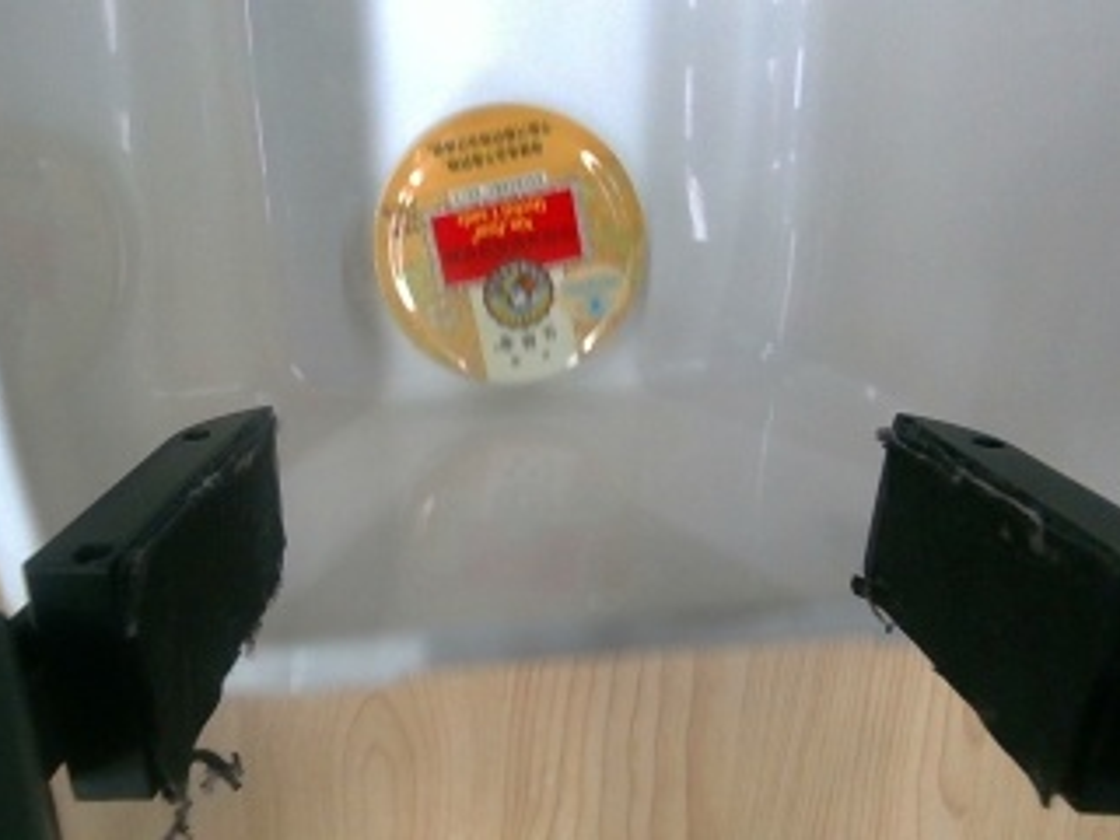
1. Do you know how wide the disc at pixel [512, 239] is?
73 millimeters
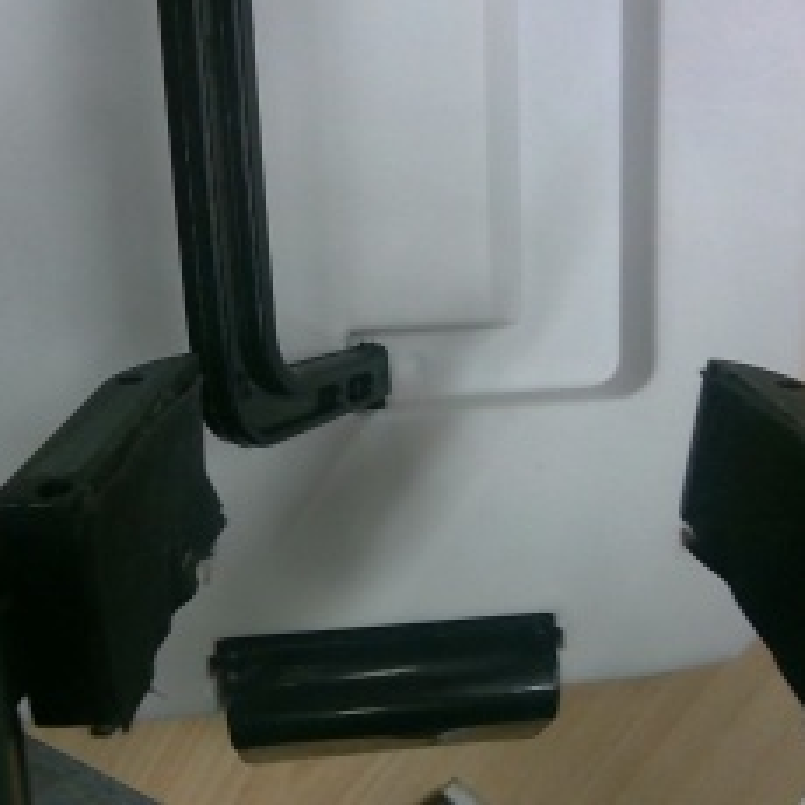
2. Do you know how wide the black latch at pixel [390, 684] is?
24 millimeters
